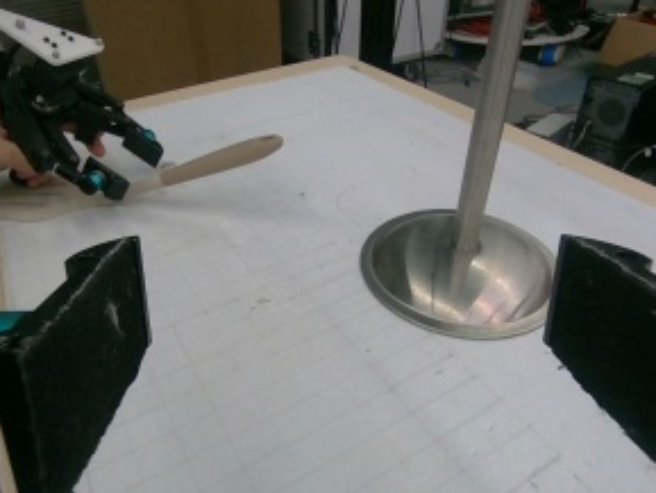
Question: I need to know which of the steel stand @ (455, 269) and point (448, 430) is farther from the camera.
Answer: The steel stand @ (455, 269)

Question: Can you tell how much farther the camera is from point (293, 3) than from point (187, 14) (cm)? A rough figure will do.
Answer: Approximately 48 centimetres

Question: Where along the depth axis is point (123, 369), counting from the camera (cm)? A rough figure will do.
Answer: Approximately 8 centimetres

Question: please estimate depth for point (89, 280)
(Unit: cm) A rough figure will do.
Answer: Approximately 7 centimetres

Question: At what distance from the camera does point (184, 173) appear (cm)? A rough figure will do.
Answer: Approximately 43 centimetres

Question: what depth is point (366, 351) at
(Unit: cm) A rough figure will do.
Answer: Approximately 31 centimetres

